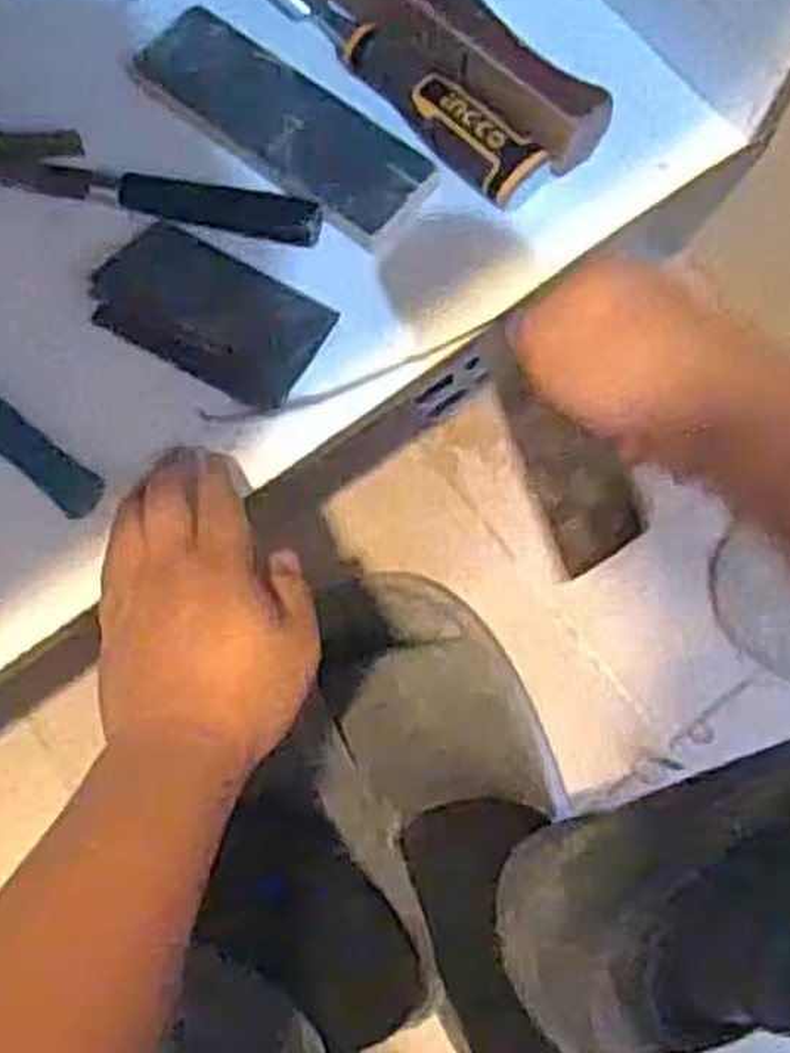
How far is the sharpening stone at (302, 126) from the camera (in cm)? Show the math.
Edges: (155, 35), (409, 212)
Real span ≈ 17.4 cm
Span in the image = √((409 − 155)² + (212 − 35)²) = 310 px
Focal length ≈ 1130 px
Distance from the camera = focal length × real span ÷ span in the image = 1130 × 17.4 ÷ 310 = 63.4 cm
